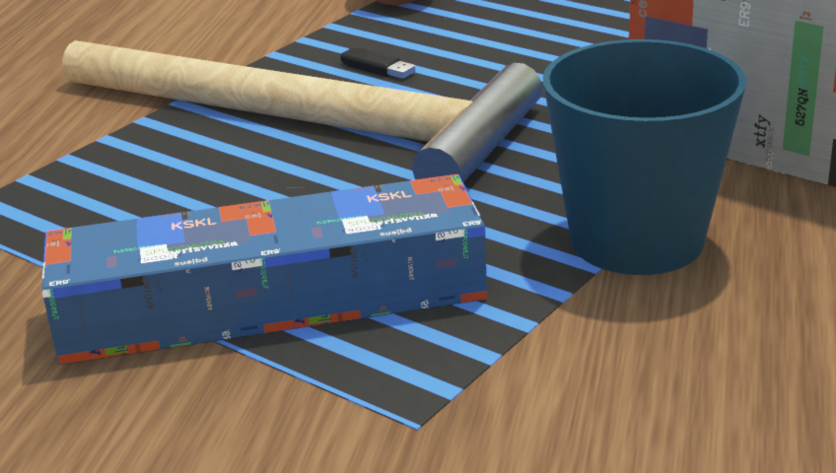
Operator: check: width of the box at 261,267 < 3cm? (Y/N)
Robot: N
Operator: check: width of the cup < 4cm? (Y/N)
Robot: N
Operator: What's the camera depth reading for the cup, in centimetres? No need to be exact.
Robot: 56cm
